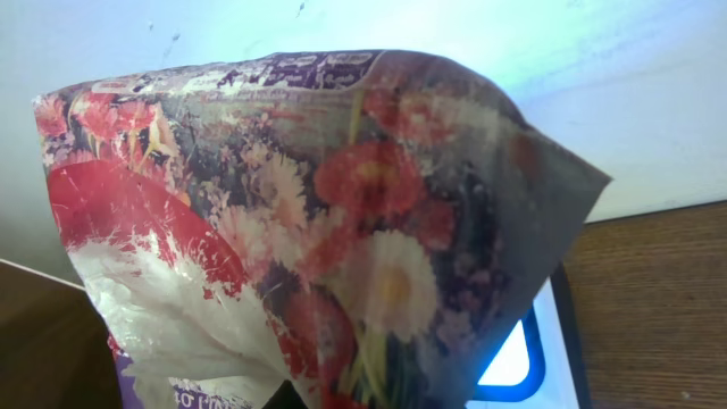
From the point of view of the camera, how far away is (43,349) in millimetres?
665

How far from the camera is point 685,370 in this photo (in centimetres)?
17.0

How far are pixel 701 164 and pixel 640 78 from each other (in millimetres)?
71

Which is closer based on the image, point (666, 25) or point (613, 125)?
point (666, 25)

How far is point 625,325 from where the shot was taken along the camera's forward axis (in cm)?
19.3

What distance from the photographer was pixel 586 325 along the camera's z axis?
0.20 m

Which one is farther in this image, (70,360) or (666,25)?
(70,360)

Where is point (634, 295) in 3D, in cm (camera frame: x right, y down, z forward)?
(14.9, 5.0, 19.8)

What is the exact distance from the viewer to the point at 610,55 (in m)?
0.15

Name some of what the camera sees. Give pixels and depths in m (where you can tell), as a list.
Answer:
- scanner [514, 362]: 0.153 m
- floral packet [340, 227]

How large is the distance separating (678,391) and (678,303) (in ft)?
0.14

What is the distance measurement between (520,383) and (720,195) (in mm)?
157

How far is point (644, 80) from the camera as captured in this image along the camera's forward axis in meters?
0.15

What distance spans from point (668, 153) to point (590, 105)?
5.5cm

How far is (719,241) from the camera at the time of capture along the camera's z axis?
188mm

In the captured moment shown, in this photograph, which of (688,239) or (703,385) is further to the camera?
(688,239)

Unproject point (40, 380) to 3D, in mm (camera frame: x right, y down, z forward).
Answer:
(-569, 315, 651)

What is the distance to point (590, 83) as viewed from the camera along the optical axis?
161 millimetres
